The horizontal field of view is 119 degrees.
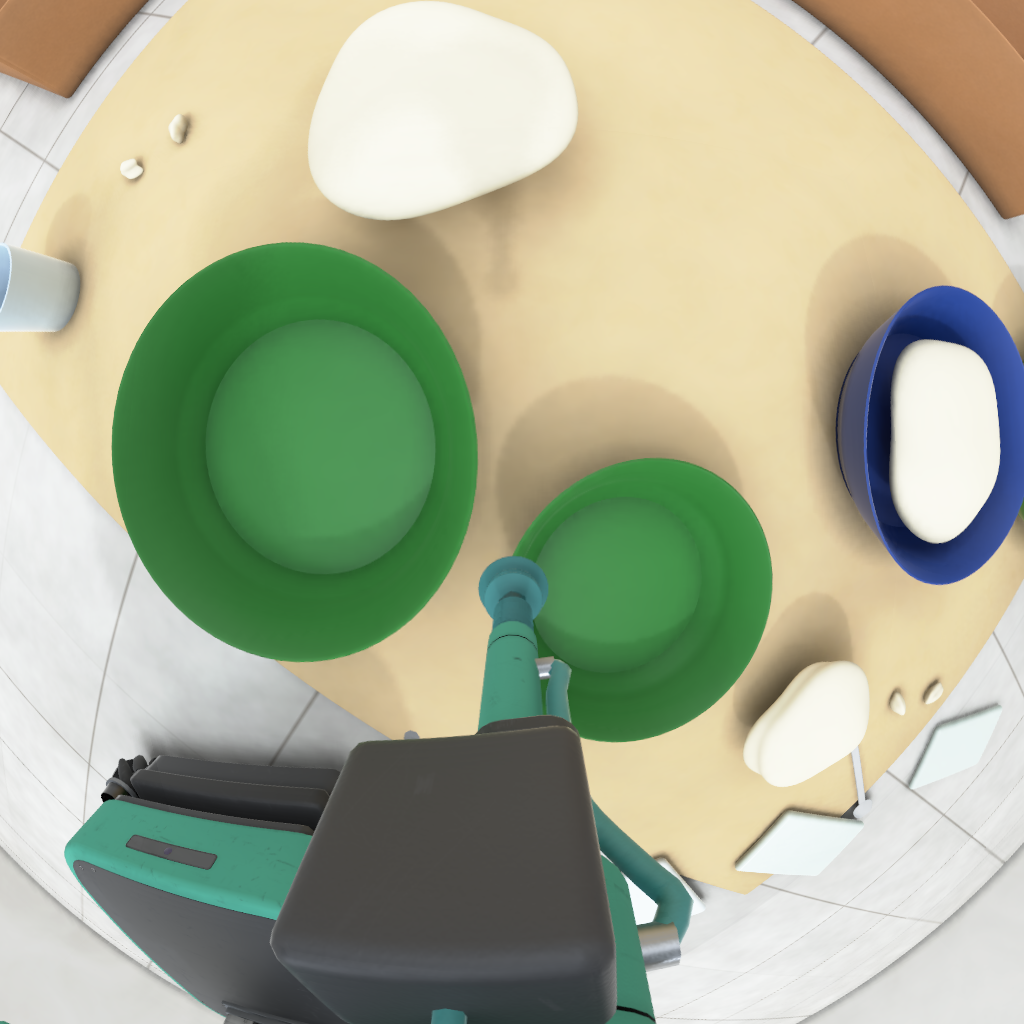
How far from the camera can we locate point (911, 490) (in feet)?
1.233

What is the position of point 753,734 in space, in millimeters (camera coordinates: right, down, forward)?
(271, 249, 466)

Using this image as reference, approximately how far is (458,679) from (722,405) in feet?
1.320

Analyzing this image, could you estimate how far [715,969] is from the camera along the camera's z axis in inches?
27.79

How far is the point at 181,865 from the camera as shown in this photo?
33.6cm

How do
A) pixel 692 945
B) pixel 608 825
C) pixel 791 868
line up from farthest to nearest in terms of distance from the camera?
1. pixel 692 945
2. pixel 791 868
3. pixel 608 825

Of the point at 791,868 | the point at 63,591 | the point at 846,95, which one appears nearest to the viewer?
the point at 846,95

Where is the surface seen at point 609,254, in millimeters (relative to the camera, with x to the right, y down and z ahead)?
(94, -249, 425)

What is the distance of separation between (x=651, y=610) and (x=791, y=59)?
27.94 inches

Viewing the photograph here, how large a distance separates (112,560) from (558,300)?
25.61 inches

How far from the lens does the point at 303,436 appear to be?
45.8 centimetres

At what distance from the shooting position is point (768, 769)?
46.0 centimetres

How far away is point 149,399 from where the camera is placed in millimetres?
381

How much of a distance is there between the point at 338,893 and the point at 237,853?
53.3 cm

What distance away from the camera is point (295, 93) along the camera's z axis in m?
0.380

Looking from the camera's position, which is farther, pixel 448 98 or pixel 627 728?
pixel 627 728

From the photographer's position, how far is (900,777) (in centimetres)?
58.0

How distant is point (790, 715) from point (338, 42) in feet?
3.047

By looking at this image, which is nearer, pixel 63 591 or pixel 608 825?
pixel 608 825

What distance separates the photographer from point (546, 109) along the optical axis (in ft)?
0.989

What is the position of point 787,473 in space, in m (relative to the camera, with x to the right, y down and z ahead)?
(0.293, -0.041, 0.466)

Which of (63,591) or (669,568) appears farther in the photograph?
(63,591)

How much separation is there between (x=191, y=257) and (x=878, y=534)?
785 millimetres
